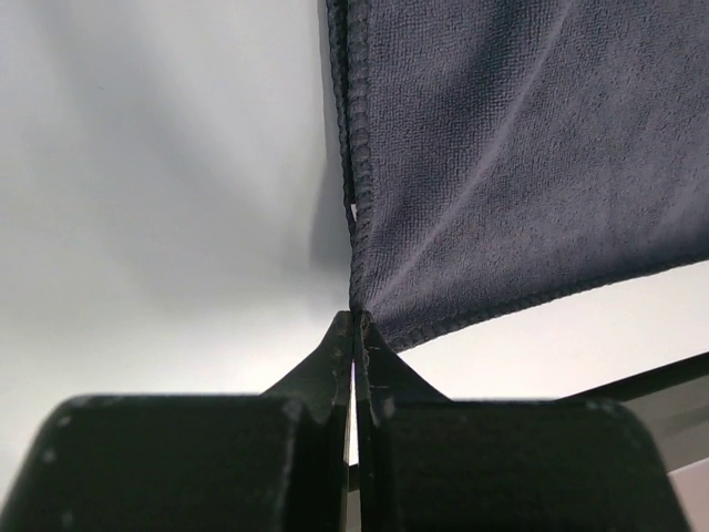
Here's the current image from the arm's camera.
<question>Is the camera more than 20 inches away from point (496, 295)? Yes or no?</question>
<answer>No.</answer>
<question>farther from camera: point (350, 323) than point (469, 169)? Yes or no?</question>
<answer>No.</answer>
<question>What is the Euclidean distance between point (20, 244) and point (469, 169)? No need to be exact. Don't use digits.</question>
<answer>Six inches.</answer>
